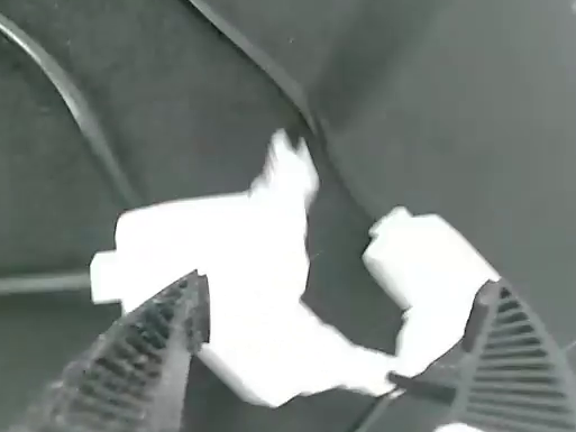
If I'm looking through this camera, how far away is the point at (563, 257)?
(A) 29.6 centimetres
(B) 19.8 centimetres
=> A
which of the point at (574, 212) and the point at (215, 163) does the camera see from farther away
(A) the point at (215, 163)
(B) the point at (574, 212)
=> B
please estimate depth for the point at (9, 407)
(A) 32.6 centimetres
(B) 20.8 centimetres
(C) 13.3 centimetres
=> C
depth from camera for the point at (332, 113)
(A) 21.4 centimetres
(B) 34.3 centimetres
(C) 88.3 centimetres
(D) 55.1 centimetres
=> A
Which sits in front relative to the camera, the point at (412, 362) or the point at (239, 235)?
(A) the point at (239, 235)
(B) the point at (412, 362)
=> A
